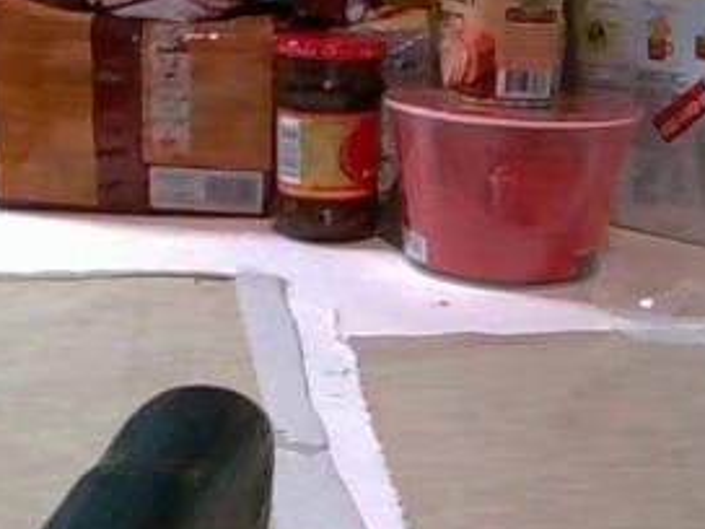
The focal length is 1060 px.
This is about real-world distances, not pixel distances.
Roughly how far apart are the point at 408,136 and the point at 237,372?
17.4 centimetres

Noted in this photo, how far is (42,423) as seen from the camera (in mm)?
358

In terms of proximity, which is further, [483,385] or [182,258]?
[182,258]

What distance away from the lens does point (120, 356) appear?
420mm

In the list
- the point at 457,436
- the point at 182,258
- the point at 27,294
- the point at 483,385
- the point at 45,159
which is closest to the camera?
the point at 457,436

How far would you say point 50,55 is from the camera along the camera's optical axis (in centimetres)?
61.2

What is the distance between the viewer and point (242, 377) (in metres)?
0.402

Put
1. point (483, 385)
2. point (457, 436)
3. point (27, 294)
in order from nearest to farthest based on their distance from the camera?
point (457, 436)
point (483, 385)
point (27, 294)

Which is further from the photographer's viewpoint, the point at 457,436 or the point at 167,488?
the point at 457,436

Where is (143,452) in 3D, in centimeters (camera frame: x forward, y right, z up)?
(8.3, -1.6, -1.5)

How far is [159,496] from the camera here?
7.6 centimetres

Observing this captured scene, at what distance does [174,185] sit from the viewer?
63.5 centimetres

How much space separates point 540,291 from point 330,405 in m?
0.175

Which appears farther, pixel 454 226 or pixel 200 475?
pixel 454 226

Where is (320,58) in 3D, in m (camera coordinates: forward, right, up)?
(0.571, -0.016, 0.109)

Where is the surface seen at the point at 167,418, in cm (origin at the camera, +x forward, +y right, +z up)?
(9.1, -1.6, -1.3)

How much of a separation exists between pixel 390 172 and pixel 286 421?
0.266 m

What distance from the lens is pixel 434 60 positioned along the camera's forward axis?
0.607 meters

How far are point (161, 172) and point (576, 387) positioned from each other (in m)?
0.325

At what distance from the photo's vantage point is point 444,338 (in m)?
0.447

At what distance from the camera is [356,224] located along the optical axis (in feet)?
1.952

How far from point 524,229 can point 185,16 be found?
0.787 ft

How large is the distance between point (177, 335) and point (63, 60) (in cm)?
23.8
